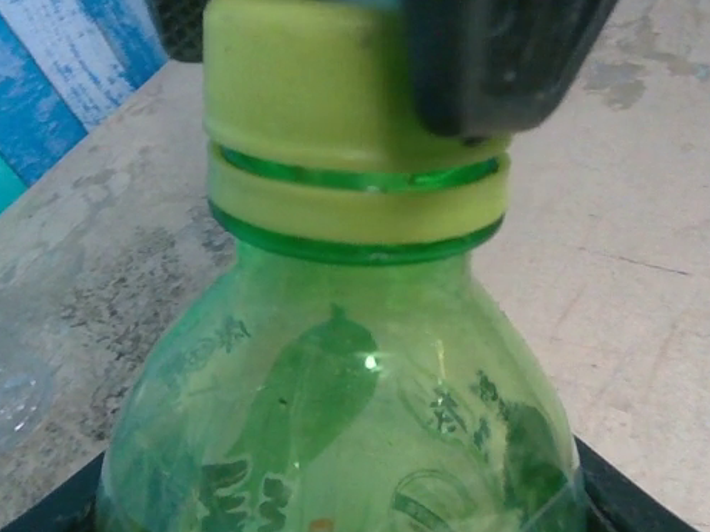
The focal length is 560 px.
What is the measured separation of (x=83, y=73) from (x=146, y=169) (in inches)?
8.13

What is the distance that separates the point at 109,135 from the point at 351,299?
611 mm

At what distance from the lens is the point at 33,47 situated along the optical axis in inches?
22.32

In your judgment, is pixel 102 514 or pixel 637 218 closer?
pixel 102 514

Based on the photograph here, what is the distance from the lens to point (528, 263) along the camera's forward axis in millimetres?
300

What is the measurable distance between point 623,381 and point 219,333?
221 millimetres

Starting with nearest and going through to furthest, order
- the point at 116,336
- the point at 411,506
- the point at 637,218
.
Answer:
1. the point at 411,506
2. the point at 637,218
3. the point at 116,336

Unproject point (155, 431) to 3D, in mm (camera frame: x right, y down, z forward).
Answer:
(-23, 19, 63)

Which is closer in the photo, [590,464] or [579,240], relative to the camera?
[590,464]

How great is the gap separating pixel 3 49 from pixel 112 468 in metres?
0.622

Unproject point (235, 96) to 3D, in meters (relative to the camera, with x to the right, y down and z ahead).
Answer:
(-0.012, -0.017, 0.054)

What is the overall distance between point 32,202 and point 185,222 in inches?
8.42

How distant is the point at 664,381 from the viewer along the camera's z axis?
235 mm

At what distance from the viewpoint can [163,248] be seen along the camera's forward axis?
0.411 meters

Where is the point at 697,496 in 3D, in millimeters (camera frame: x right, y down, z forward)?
(122, 82, 204)

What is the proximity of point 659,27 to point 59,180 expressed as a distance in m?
0.554

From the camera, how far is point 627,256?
285 mm

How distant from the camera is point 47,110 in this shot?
58.6cm

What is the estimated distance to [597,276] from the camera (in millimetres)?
282

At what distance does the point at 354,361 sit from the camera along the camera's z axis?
0.058 meters

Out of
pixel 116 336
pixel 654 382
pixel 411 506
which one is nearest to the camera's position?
pixel 411 506

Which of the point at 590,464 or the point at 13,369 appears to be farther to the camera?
the point at 13,369

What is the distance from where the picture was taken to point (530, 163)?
14.04 inches
